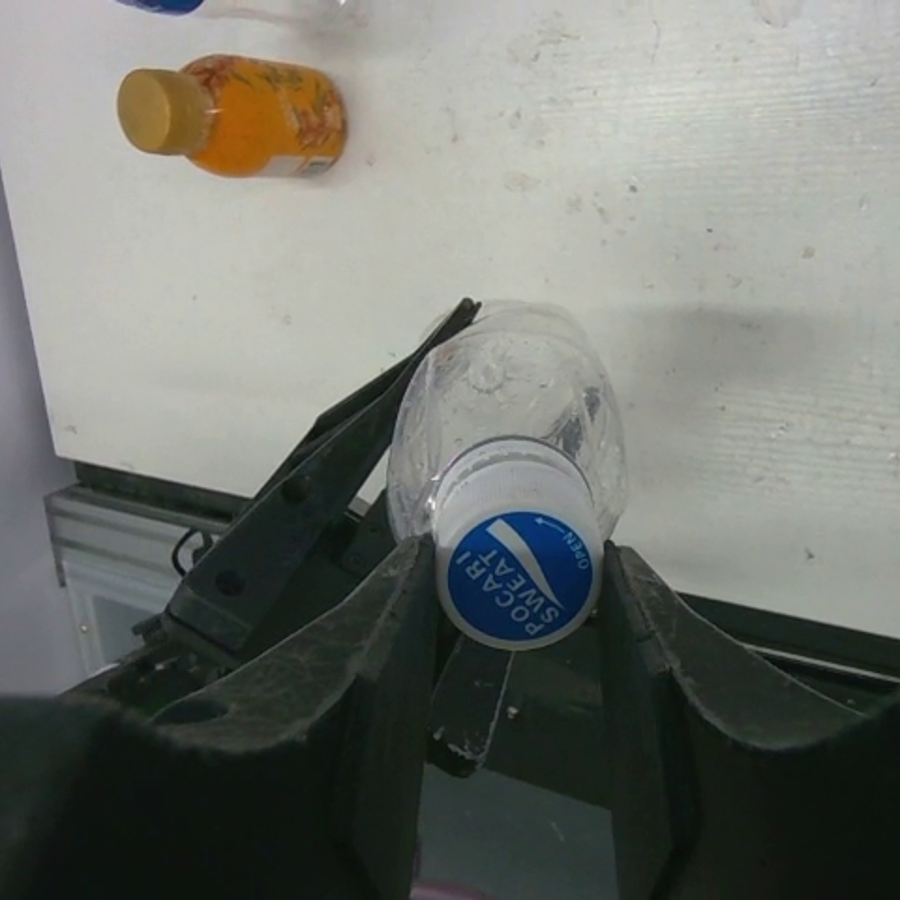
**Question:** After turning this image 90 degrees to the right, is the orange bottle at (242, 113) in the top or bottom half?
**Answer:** Top

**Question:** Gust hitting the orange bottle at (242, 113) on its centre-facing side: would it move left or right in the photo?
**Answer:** Left

